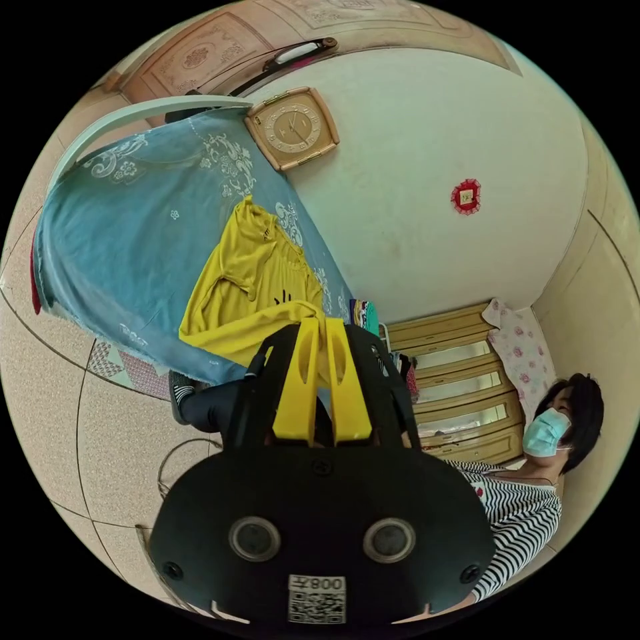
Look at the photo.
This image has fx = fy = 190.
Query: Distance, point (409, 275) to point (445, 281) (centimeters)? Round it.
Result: 50
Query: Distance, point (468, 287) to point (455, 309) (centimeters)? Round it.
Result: 50
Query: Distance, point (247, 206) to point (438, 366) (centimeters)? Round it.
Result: 253
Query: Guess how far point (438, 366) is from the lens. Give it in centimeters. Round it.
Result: 210
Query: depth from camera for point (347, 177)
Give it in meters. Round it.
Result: 1.02
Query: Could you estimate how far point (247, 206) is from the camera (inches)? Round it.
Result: 23
